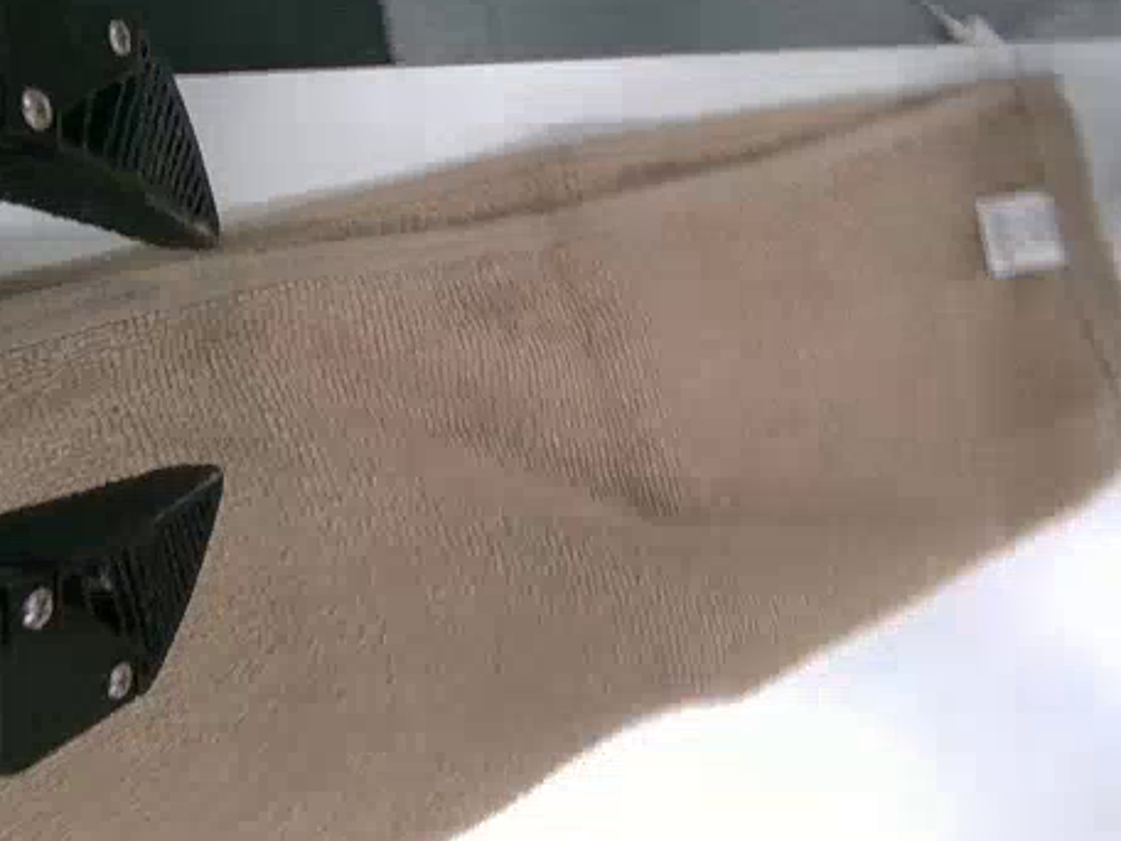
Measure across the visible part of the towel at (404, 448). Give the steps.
Actual size ≈ 17.1 cm
Opposite edges: (343, 193), (492, 812)
Size in the image = √((492 - 343)² + (812 - 193)²) = 637 px
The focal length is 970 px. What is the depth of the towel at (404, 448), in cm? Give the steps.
Depth = focal length × actual size / size in the image = 970 × 17.1 / 637 = 26.0 cm
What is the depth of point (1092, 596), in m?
0.407
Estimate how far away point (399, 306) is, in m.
0.247
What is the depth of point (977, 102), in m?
0.350
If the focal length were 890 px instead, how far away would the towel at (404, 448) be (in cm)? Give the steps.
Depth = focal length × actual size / size in the image = 890 × 17.1 / 637 = 23.9 cm
